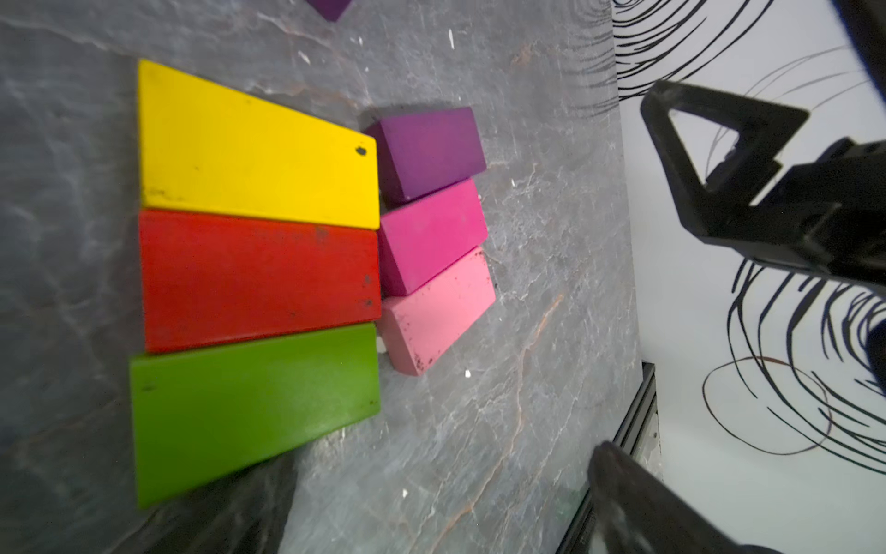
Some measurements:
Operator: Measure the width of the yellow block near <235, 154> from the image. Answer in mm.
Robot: Approximately 30 mm
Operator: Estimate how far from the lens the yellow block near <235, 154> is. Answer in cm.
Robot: Approximately 7.8 cm
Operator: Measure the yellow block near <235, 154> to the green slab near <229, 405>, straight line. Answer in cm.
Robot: Approximately 5.8 cm
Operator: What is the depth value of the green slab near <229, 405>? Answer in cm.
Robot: Approximately 7.5 cm
